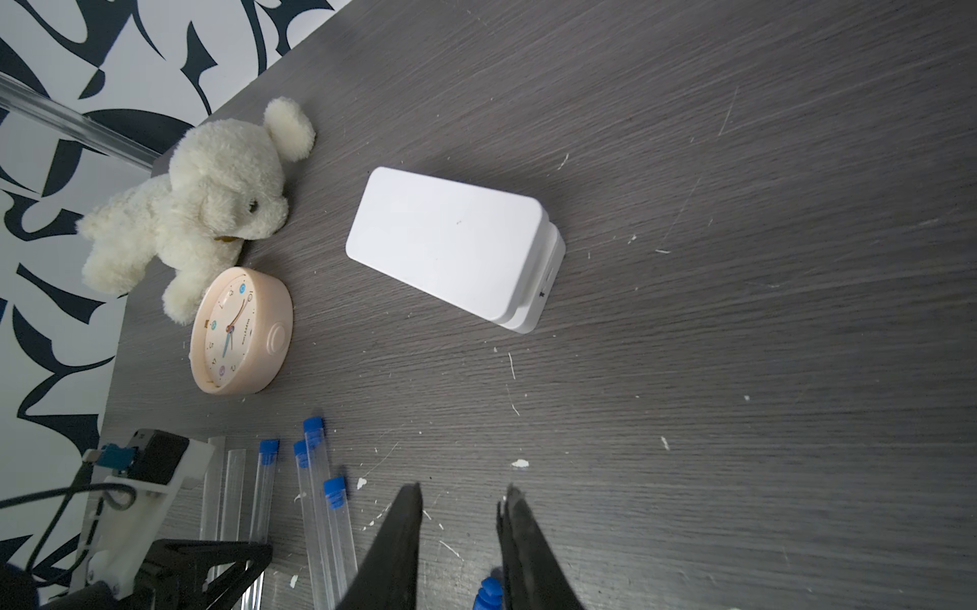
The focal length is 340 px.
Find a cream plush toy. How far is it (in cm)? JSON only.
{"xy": [188, 217], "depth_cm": 31.0}
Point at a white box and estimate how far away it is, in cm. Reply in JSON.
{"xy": [469, 242], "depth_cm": 19.7}
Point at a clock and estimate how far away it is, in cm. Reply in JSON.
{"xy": [242, 325], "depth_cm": 34.2}
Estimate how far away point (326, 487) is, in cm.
27.3
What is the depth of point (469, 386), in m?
0.24
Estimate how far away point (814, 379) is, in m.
0.15
